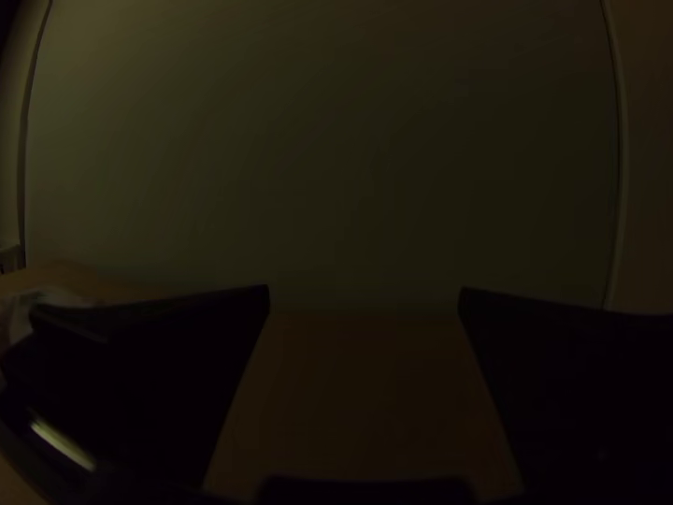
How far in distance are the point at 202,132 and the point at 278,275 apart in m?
0.33

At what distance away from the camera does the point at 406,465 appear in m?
0.23

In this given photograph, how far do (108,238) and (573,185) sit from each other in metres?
1.08

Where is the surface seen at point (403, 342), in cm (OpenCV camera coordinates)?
(9.6, 13.5, 45.6)

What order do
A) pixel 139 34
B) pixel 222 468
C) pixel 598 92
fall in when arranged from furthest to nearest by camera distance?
pixel 139 34 → pixel 598 92 → pixel 222 468

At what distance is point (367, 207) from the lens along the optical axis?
575 millimetres

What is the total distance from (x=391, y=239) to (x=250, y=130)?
13.26 inches

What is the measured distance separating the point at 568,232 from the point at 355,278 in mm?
454

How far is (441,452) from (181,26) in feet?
2.79

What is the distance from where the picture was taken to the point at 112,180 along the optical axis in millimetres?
629

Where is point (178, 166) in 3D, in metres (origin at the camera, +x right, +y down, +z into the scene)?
(-0.337, -0.169, 0.601)

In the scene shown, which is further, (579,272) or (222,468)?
(579,272)

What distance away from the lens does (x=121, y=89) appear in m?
0.57

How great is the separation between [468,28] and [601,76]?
1.117 feet

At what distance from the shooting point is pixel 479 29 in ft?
1.52

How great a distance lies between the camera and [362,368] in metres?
0.39

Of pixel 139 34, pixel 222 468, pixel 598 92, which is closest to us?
pixel 222 468

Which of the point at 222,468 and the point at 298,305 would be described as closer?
the point at 222,468

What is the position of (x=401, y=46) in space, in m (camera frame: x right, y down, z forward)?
(0.115, -0.378, 0.495)

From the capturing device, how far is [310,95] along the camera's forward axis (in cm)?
53.8

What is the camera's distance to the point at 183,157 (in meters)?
0.59

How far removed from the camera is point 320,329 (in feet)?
1.64

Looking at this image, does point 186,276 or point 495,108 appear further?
point 186,276
